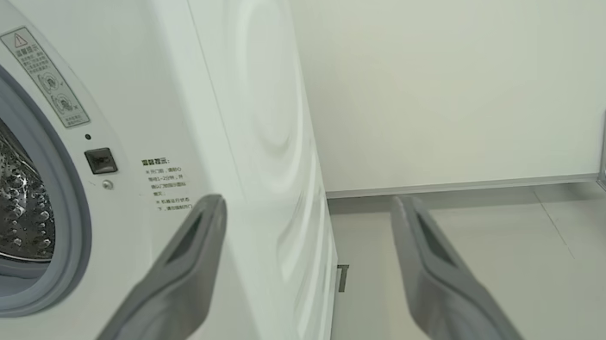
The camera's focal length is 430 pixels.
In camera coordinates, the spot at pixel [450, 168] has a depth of 0.94 m.
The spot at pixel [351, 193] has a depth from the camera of 1.01 m.
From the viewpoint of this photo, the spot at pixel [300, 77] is 0.68 m away.
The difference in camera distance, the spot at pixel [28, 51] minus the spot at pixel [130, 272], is -0.07 m.
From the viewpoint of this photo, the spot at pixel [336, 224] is 1.04 m away.
